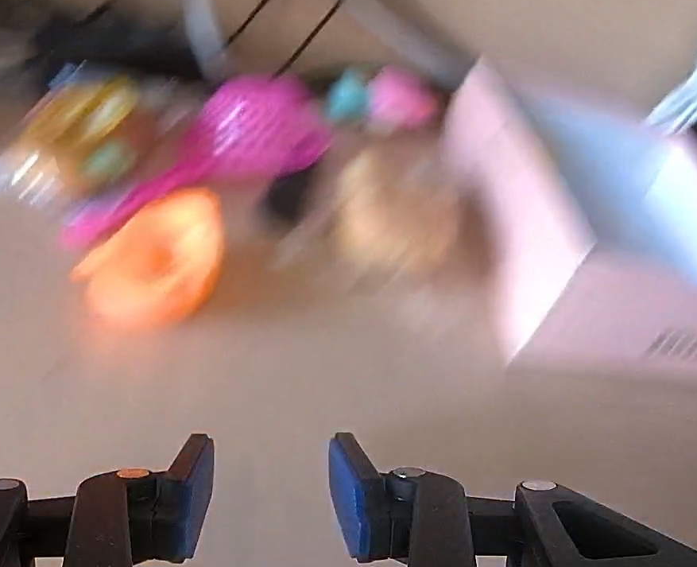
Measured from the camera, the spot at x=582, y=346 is 0.287 m away.
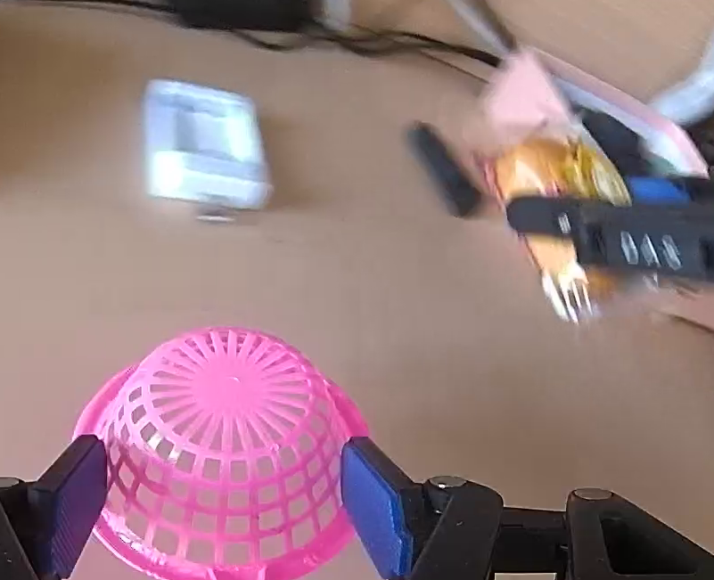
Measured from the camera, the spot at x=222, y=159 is 0.318 m away.
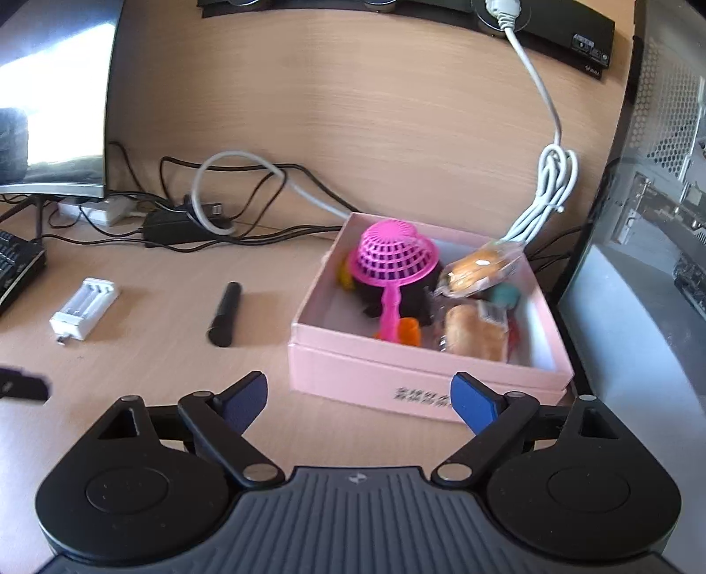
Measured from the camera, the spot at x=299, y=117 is 0.337 m away.
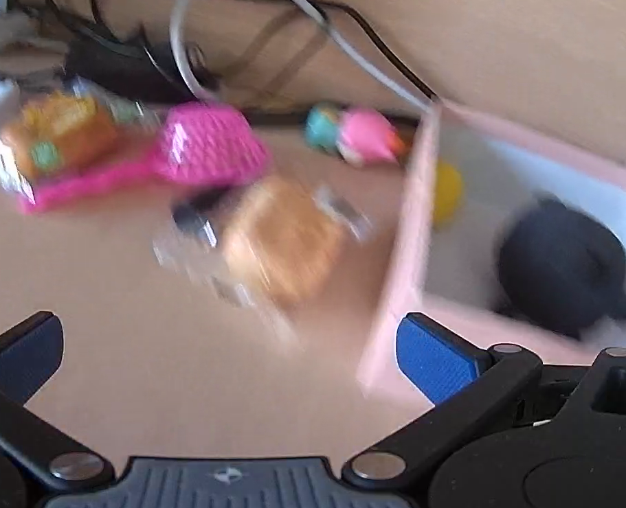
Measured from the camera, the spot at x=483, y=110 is 0.376 m away.
